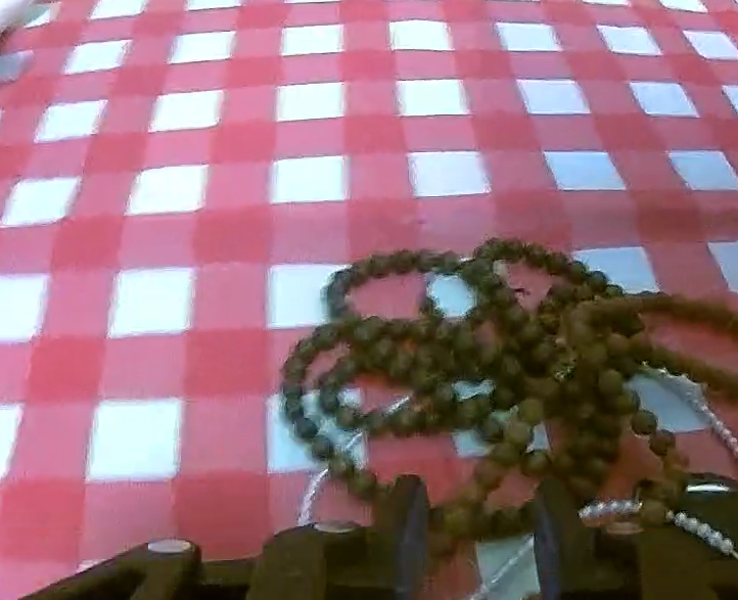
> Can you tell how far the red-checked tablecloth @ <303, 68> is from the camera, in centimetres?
Estimated at 34.0 cm.
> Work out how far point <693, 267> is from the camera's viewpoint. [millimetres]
Roughly 261 mm from the viewpoint.
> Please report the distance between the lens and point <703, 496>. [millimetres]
About 183 mm from the camera.
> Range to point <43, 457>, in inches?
I'd estimate 8.4 in.
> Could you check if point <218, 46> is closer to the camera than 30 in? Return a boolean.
True
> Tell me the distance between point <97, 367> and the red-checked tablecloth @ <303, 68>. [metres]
Approximately 0.174 m.
